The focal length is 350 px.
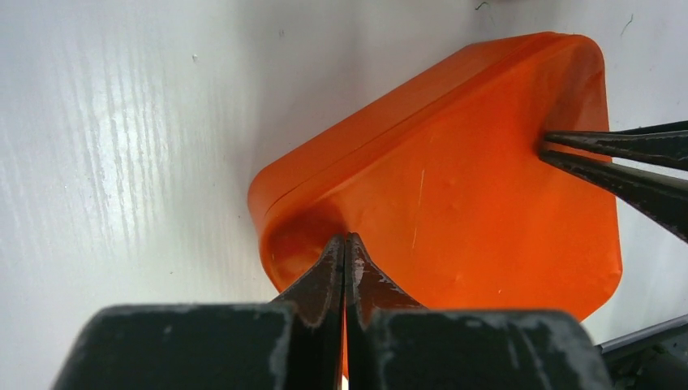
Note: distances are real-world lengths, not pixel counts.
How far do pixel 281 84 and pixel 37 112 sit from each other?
10.6cm

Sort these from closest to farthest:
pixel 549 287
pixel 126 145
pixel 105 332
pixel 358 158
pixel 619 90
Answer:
1. pixel 105 332
2. pixel 358 158
3. pixel 126 145
4. pixel 549 287
5. pixel 619 90

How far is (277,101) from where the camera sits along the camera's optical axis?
0.182m

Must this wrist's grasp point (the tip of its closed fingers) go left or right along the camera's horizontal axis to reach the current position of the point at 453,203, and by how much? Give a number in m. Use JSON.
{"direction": "right", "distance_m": 0.051}

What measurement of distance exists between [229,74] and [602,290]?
261 mm

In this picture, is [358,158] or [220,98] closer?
[358,158]

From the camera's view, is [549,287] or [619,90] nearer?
[549,287]

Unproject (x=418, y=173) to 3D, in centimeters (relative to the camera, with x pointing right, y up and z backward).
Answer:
(3.0, 1.0, -15.2)

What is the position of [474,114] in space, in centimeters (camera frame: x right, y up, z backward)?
(5.5, 3.6, -15.4)

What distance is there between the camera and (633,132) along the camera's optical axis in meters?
0.147

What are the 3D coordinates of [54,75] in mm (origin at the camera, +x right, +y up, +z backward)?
(-124, 51, -146)

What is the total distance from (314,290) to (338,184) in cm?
5.9

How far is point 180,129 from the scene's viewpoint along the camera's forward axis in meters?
0.169

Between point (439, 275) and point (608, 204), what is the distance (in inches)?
4.55

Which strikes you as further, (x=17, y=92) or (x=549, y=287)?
(x=549, y=287)

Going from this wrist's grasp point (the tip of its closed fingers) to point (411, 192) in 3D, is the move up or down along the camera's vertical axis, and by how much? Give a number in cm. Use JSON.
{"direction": "up", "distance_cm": 2.0}

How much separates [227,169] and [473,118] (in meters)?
0.123

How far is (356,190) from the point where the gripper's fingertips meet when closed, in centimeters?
2.3

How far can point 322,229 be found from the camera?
141 mm

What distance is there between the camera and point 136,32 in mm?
152

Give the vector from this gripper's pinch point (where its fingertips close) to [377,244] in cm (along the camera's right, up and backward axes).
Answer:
(1.4, -0.3, -0.7)

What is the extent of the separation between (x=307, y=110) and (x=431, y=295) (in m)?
0.117

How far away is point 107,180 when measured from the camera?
164 millimetres

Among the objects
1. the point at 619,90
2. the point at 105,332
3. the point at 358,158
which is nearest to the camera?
the point at 105,332

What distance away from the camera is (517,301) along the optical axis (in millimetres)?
205

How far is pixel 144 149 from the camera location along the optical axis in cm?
16.6

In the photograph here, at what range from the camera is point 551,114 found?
16.9 cm
